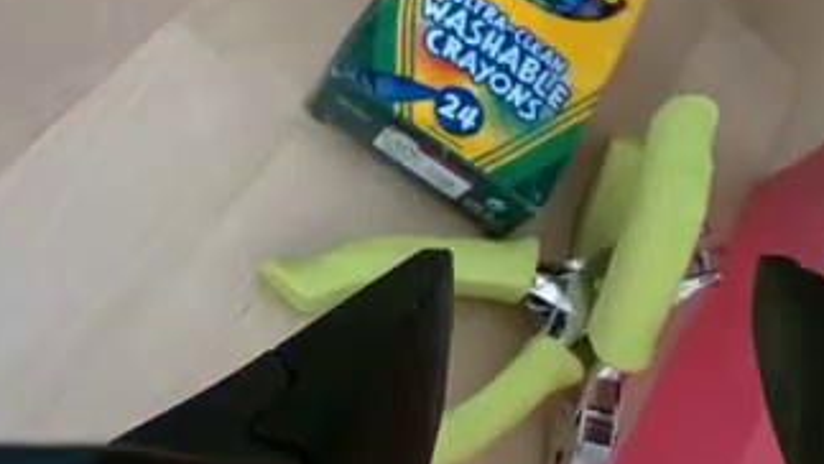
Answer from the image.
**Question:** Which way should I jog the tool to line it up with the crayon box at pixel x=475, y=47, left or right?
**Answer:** left

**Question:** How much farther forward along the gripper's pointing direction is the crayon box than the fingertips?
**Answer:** 5.9 inches

